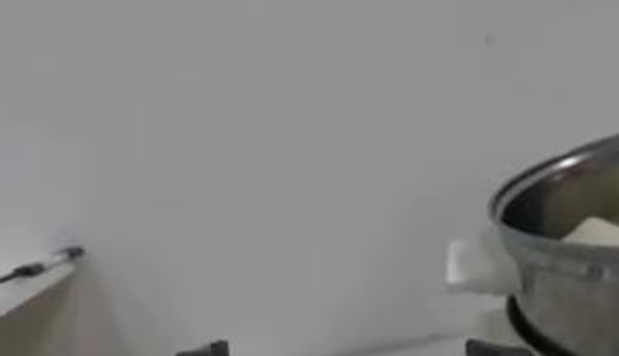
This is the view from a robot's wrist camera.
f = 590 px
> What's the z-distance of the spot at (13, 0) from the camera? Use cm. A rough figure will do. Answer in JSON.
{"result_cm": 72}
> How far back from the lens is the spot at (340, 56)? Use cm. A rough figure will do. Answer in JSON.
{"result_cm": 67}
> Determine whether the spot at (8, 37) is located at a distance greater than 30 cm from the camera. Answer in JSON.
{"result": true}
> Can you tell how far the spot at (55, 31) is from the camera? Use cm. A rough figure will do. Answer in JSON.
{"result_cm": 71}
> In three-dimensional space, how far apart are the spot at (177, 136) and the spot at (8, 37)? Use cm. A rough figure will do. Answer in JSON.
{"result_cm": 24}
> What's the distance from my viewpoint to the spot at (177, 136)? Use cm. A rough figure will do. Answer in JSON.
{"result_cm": 71}
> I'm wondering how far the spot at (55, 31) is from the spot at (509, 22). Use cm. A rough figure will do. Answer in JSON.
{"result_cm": 52}
